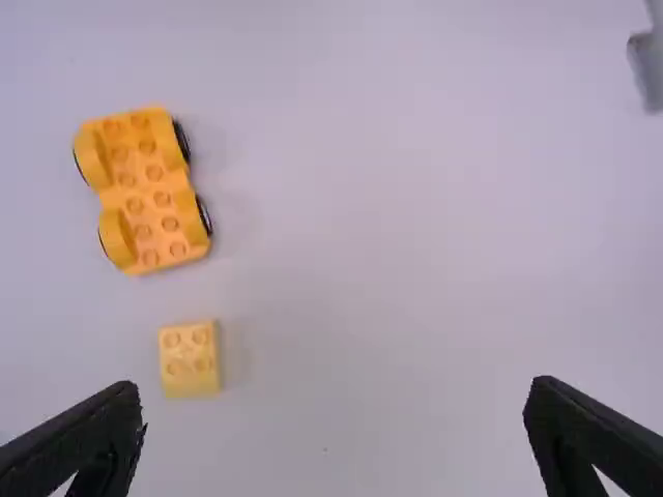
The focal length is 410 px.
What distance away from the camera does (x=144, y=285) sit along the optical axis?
0.256 meters

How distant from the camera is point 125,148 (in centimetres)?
23.5

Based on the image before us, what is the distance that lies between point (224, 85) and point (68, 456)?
0.249m

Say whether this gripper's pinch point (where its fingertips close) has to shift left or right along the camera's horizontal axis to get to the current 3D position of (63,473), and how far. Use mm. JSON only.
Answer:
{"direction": "left", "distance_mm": 47}

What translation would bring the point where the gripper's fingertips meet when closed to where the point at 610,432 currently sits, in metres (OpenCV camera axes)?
(0.045, -0.005, -0.028)

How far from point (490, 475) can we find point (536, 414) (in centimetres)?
24.6

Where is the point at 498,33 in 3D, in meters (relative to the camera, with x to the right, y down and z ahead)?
(0.126, -0.167, 0.306)

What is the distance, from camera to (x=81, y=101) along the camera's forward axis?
0.253 meters

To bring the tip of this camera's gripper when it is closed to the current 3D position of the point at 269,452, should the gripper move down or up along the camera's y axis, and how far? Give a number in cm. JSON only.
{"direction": "down", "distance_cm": 9.6}

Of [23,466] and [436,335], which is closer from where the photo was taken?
[23,466]

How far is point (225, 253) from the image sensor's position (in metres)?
0.265

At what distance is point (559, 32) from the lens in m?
0.316

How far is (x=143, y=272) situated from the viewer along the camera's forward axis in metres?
0.238

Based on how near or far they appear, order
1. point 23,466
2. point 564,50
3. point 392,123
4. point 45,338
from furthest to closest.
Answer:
point 564,50 > point 392,123 > point 45,338 > point 23,466

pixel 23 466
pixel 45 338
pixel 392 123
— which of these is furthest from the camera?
pixel 392 123

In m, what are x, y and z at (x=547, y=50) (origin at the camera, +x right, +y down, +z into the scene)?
(0.167, -0.158, 0.314)

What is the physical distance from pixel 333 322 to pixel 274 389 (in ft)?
0.193

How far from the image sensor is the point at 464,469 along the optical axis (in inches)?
11.35

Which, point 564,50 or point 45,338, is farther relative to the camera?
point 564,50

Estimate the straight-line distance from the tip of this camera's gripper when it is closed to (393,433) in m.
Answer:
0.210

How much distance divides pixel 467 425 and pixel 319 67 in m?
0.274

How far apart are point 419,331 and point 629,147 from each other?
0.230 m

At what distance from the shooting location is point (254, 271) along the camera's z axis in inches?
10.55

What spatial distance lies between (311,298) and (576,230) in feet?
0.696

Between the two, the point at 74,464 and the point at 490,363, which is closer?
the point at 74,464

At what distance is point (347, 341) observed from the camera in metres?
0.277

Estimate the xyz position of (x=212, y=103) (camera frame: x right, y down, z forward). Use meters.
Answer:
(-0.079, -0.099, 0.267)
